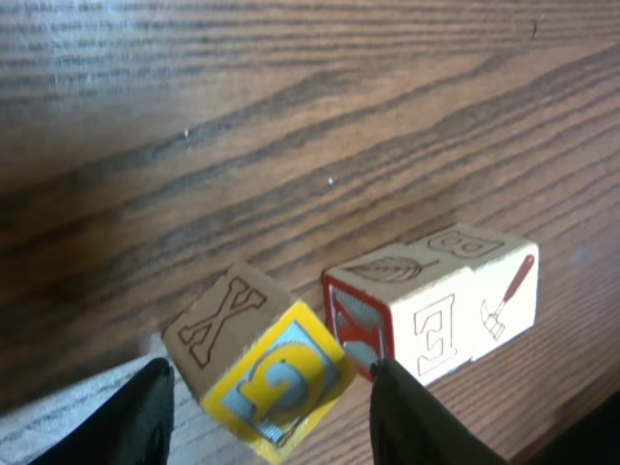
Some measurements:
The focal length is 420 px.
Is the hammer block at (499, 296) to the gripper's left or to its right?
Pretty sure it's right.
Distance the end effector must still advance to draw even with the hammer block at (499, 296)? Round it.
It's 3 cm.
